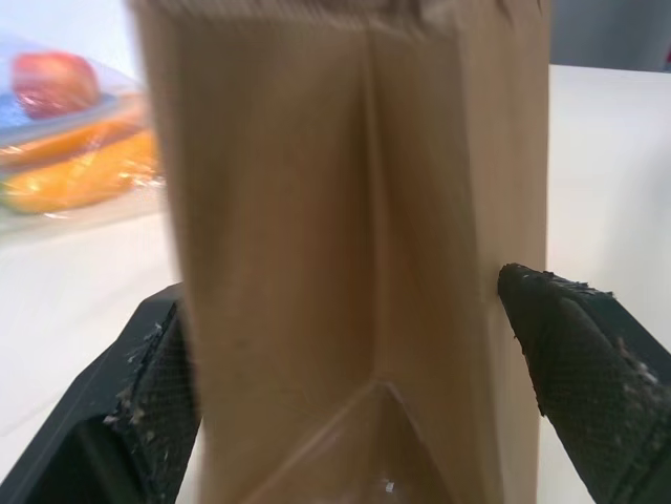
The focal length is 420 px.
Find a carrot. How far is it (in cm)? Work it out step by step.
Location: (91, 177)
Opposite edges: (74, 158), (90, 202)
Span in pixels = √((90 - 74)² + (202 - 158)²) = 47 px
Real span ≈ 3.8 cm
Depth = focal length · real span / span in pixels = 420 · 3.8 / 47 = 34.0 cm
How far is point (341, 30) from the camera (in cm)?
7.1
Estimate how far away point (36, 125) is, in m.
0.341
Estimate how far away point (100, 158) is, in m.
0.337
